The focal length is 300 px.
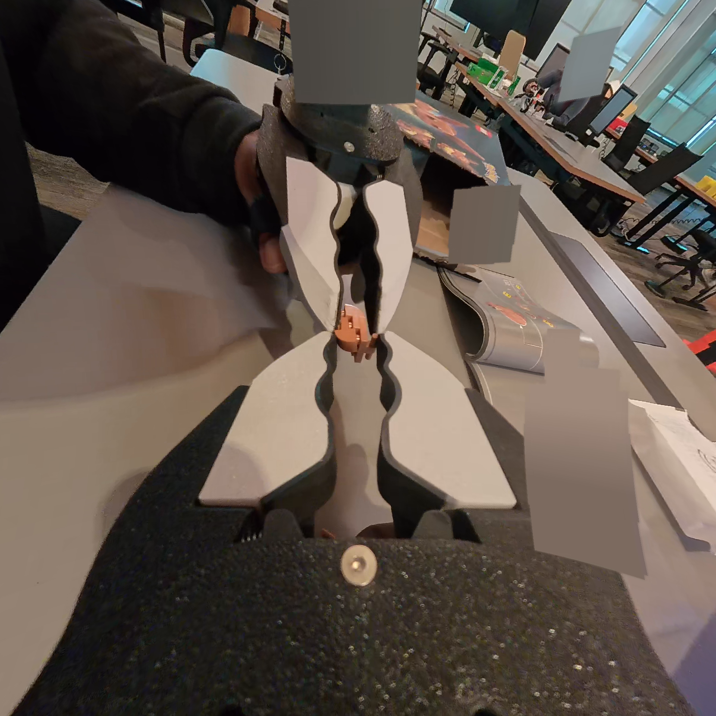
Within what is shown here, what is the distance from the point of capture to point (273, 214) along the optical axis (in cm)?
15.4

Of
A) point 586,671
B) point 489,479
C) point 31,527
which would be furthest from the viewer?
point 31,527

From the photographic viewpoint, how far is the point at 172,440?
15.9cm

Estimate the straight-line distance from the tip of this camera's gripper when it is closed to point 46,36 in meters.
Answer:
0.305

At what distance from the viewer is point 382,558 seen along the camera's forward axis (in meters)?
0.051

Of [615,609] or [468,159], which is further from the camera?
[468,159]

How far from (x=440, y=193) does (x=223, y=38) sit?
1.782m

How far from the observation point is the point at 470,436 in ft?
0.257

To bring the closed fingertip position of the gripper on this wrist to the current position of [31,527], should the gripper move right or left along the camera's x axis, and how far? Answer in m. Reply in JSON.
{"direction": "left", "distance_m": 0.135}

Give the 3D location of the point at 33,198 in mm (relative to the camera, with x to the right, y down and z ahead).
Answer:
(-209, -102, 193)

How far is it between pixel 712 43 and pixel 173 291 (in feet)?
28.005

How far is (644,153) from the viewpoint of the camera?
356.0 centimetres

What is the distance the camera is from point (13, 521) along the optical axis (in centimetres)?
12.3

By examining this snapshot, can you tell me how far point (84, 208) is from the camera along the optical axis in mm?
1241

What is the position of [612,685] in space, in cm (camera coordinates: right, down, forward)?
(3.3, 4.2, 3.9)

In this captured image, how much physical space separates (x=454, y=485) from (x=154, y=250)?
261mm

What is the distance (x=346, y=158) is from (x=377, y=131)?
0.030 metres

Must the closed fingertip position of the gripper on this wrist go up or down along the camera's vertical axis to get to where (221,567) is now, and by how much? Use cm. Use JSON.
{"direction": "down", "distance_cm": 4.4}

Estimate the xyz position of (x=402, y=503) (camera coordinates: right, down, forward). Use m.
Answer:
(0.011, 0.035, 0.073)

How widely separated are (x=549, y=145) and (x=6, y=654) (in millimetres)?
2805

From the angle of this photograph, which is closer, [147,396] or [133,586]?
[133,586]

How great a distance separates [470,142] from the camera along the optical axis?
423 mm

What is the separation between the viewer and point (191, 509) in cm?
6.1

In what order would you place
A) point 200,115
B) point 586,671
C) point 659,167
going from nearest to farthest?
point 586,671 → point 200,115 → point 659,167

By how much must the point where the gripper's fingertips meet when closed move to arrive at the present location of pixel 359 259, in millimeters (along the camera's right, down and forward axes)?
(1, -50, 37)

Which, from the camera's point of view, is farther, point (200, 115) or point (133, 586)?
point (200, 115)

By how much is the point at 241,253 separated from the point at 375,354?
0.143m
